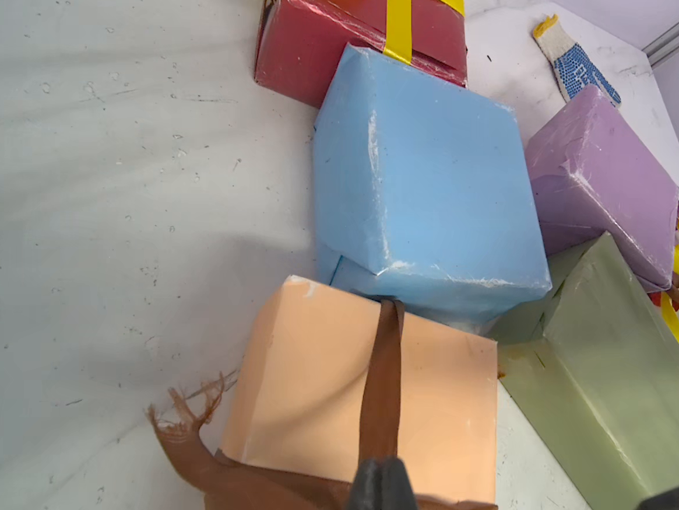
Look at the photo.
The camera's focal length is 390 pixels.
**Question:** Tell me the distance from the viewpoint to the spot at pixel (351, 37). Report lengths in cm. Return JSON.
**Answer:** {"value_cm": 23.9}

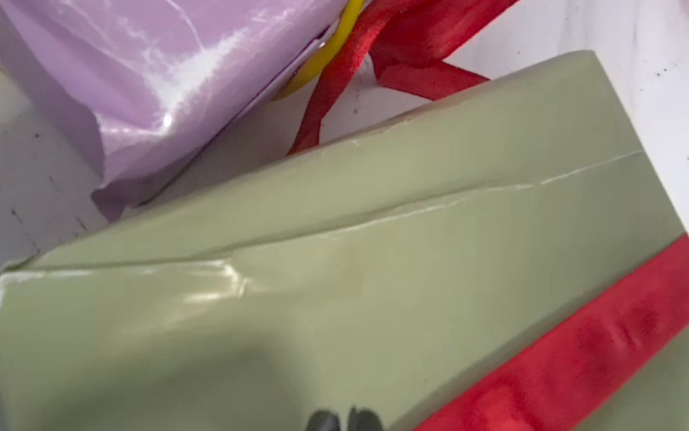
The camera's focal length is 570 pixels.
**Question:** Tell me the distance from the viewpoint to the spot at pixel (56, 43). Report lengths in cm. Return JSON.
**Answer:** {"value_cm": 10.2}

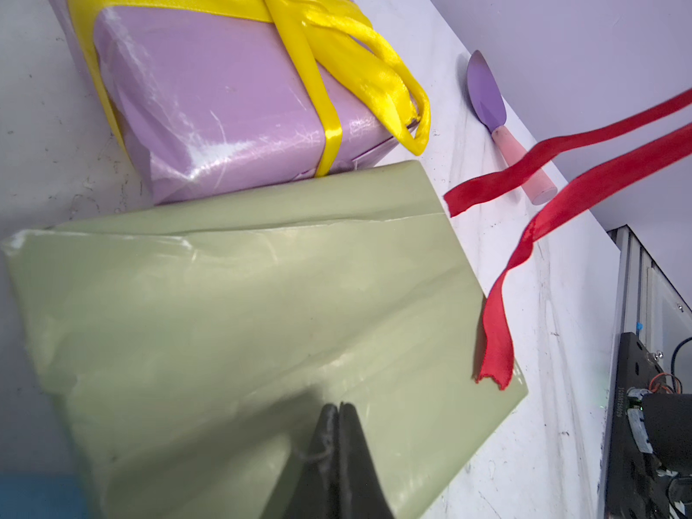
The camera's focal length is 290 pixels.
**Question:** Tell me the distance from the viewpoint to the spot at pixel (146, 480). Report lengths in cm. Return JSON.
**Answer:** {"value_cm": 7.3}

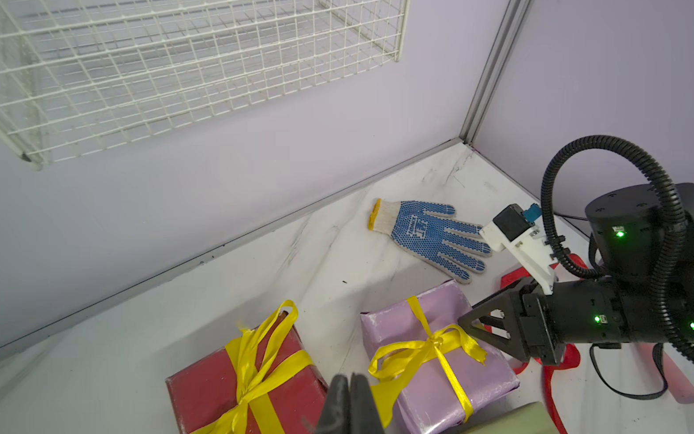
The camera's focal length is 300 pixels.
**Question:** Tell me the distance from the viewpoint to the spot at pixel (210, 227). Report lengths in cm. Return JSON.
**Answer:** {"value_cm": 49.7}

